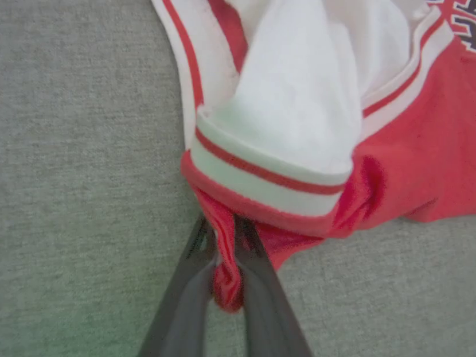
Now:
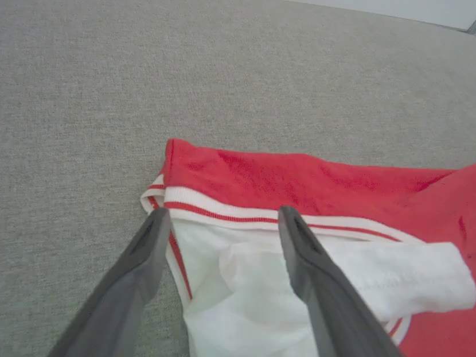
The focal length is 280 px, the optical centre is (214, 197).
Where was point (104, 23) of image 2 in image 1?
out of view
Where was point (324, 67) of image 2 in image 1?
out of view
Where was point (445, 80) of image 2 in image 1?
out of view
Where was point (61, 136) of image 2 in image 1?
out of view
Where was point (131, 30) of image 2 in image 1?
out of view
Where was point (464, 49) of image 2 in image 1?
out of view
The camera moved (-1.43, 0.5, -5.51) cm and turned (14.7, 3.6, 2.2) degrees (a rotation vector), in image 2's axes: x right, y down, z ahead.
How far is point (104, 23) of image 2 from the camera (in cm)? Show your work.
Same point in image 1: out of view, so can't triangulate
Depth ≈ 22.8 cm
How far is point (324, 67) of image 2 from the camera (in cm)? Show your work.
Same point in image 1: out of view, so can't triangulate
Depth ≈ 25.9 cm
